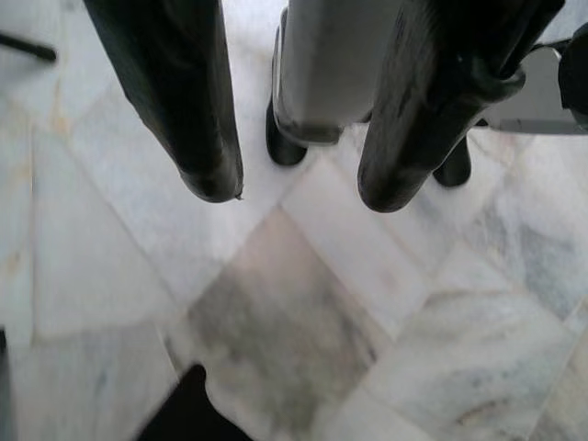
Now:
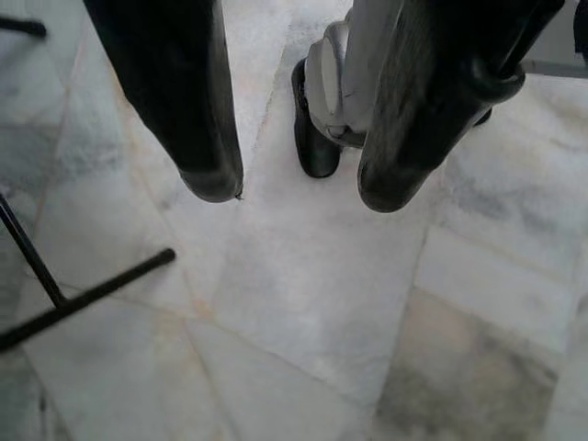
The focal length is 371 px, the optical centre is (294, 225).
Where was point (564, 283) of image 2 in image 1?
[424, 272]
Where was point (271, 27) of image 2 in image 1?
out of view
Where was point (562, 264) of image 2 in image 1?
[430, 253]
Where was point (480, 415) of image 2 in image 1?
[289, 363]
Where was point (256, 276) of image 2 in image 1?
[130, 123]
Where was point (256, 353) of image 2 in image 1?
[96, 199]
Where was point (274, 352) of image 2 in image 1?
[113, 206]
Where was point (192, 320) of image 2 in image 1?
[46, 136]
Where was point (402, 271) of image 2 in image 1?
[274, 186]
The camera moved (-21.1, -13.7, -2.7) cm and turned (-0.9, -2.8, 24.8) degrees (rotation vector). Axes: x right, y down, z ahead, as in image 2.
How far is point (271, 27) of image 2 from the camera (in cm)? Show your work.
Same point in image 1: out of view, so can't triangulate
Estimated depth ~ 60.2 cm
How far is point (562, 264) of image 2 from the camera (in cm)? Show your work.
Same point in image 1: (430, 253)
Lens distortion: small
With the camera's turn undone = (430, 253) rotated by (0.9, 2.8, -24.8) degrees = (448, 183)
Shift in x = 448 - 562 = -114 px
Pixels from centre = 448 - 294 = 154 px
Depth = (focal length * move right - pixels from centre * move ahead) / shift = (371 * (-21.1) - 154 * (-2.7)) / (-114) = (-7828.1 - (-415.8)) / (-114) = -7412.3 / (-114) = 65.0 cm
